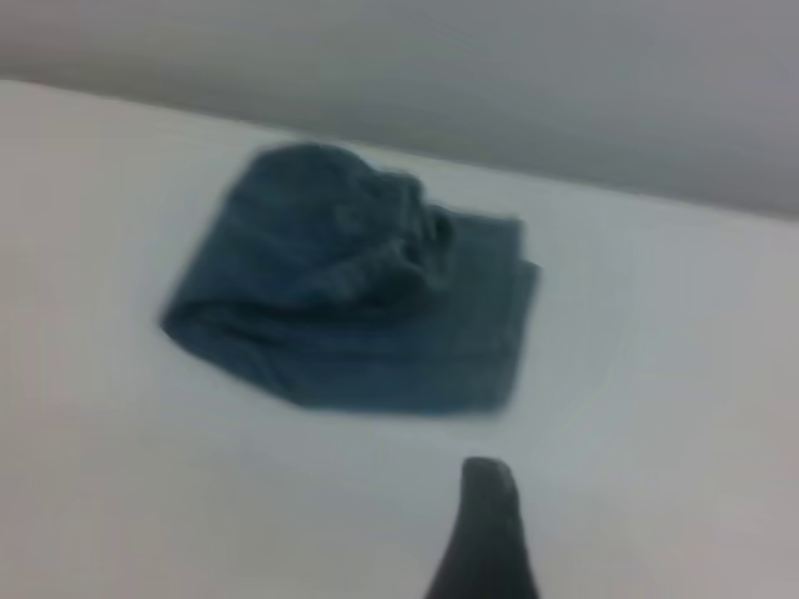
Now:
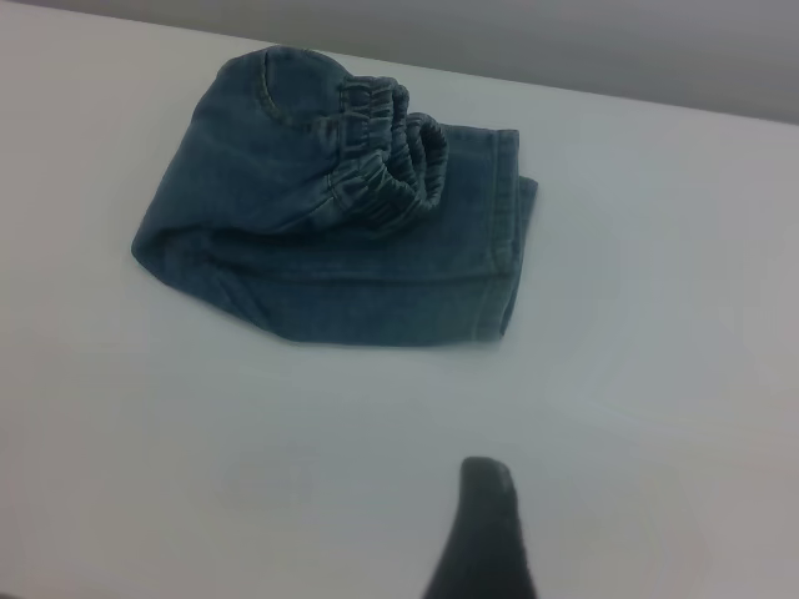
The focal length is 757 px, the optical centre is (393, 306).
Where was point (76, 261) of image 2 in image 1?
[108, 330]
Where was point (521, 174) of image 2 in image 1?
[526, 259]
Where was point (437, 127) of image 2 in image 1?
[450, 217]
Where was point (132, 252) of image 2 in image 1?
[159, 322]
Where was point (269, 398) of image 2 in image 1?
[283, 464]
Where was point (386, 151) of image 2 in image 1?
[401, 238]
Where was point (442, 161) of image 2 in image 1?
[453, 247]
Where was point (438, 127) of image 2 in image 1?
[451, 217]
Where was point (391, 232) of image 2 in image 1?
[402, 311]
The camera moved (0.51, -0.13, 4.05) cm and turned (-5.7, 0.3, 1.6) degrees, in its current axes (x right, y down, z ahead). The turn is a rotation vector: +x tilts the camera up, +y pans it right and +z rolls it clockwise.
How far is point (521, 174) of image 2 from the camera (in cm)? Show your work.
In image 1: (526, 259)
Lens distortion: small
Without the rotation = (526, 259) rotated by (5.7, -0.3, -1.6) degrees = (521, 179)
Shift in y = 179 - 174 = 5 px, too small to triangulate
Estimated depth: about 68.0 cm
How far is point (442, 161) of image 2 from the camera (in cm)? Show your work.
In image 1: (453, 247)
Lens distortion: small
Without the rotation = (453, 247) rotated by (5.7, -0.3, -1.6) degrees = (447, 169)
Shift in y = 169 - 161 = 8 px, too small to triangulate
Estimated depth: about 63.0 cm
